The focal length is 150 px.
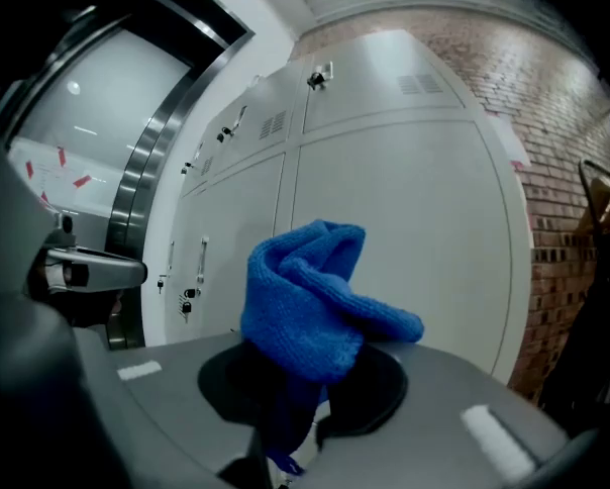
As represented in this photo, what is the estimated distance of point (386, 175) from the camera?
0.509 ft

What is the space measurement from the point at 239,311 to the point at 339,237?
0.228 meters

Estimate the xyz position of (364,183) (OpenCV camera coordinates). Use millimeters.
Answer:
(70, -73, 167)

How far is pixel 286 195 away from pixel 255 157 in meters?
0.149

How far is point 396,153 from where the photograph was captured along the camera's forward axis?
0.151m

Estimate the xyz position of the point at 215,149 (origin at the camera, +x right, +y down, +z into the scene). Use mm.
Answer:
(-303, -323, 426)

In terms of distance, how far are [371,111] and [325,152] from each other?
0.320 feet

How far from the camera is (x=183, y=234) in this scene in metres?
0.430

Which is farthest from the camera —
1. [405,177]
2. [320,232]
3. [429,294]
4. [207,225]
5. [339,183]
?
[207,225]

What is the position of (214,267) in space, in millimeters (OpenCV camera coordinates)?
(-191, 48, 295)

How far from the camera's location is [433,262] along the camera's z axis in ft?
0.394

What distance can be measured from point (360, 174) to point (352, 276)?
12.2 centimetres

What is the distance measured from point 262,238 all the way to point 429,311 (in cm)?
23.3

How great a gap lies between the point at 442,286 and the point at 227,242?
33.2 centimetres

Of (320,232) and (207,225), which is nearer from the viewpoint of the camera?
(320,232)

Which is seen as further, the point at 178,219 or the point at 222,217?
the point at 178,219

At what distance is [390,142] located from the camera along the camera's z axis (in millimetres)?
156

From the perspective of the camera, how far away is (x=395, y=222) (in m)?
0.144

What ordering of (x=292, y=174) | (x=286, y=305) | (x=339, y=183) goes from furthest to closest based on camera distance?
(x=292, y=174)
(x=339, y=183)
(x=286, y=305)

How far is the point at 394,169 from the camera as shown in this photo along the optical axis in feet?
0.495

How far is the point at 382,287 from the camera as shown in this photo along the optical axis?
0.464 feet

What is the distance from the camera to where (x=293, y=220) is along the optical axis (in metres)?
0.210

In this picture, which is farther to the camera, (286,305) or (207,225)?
(207,225)
